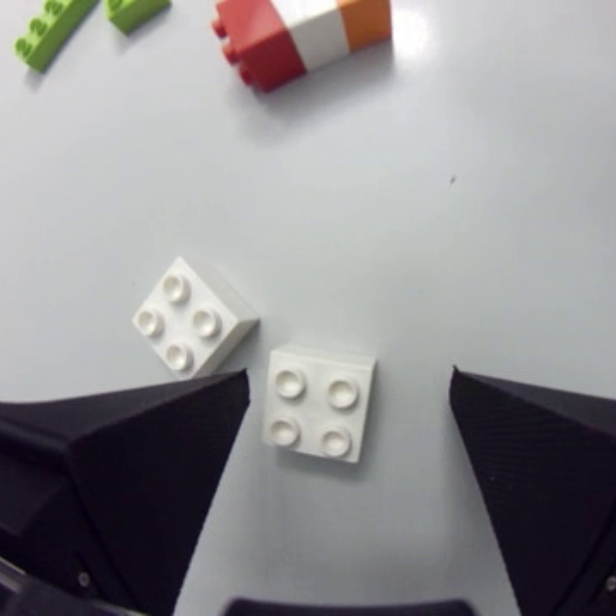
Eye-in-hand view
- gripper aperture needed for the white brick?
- Around 30 mm
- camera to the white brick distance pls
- Around 110 mm
